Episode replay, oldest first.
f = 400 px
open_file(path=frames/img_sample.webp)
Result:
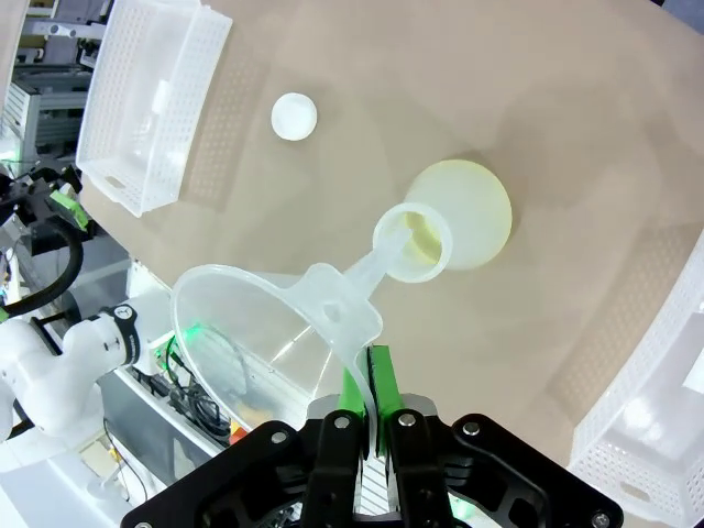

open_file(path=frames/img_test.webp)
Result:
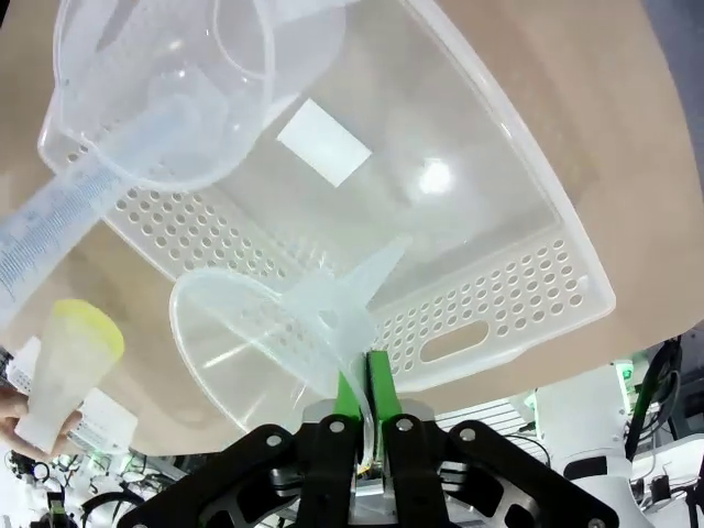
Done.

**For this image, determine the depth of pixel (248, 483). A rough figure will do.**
9 cm

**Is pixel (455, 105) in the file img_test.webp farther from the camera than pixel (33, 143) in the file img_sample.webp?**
nope

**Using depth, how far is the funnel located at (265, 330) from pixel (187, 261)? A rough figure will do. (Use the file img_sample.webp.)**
44 cm

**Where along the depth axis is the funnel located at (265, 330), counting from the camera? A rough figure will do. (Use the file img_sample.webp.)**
16 cm

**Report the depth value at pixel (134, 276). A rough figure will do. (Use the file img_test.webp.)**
37 cm

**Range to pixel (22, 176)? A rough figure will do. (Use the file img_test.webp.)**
31 cm

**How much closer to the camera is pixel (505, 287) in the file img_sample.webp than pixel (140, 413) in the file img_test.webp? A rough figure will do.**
27 cm

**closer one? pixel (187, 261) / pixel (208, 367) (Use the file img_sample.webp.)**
pixel (208, 367)

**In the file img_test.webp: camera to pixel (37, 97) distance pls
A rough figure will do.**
25 cm

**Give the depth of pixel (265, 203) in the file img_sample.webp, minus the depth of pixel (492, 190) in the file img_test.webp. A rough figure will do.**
22 cm

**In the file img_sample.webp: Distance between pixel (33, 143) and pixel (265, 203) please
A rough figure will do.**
132 cm

